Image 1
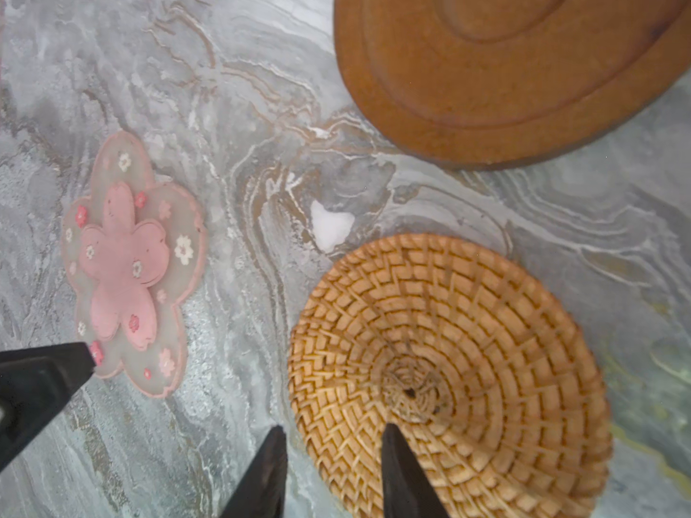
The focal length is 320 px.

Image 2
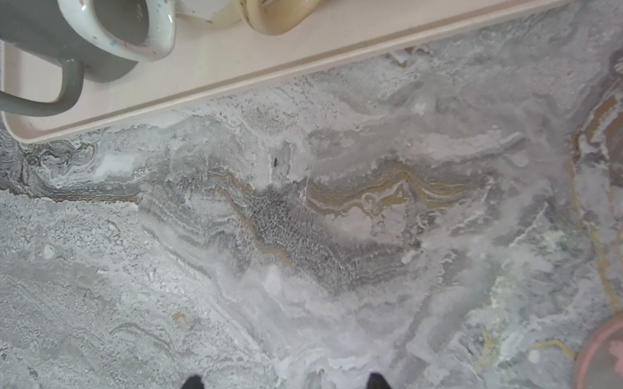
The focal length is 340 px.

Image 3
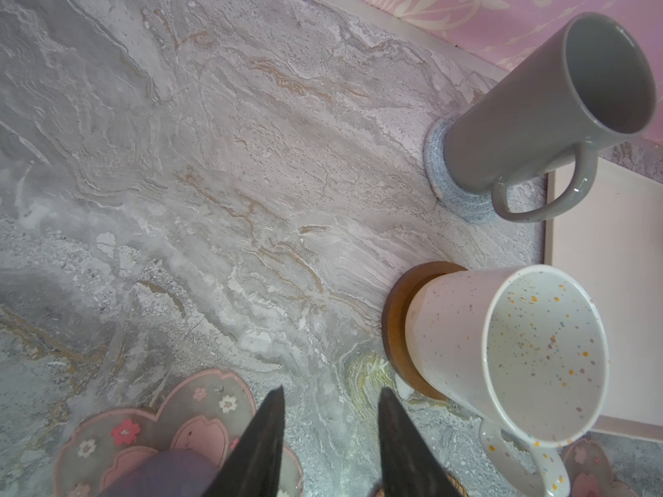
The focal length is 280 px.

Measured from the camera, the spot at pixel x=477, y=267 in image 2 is 16.3 cm away.
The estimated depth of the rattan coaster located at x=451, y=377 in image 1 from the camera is 11.0 cm.
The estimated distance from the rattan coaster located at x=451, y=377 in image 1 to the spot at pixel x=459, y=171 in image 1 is 6.5 cm.
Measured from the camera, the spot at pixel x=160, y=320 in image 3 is 19.9 cm away.
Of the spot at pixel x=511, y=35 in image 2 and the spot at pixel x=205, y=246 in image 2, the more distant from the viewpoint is the spot at pixel x=205, y=246 in image 2.
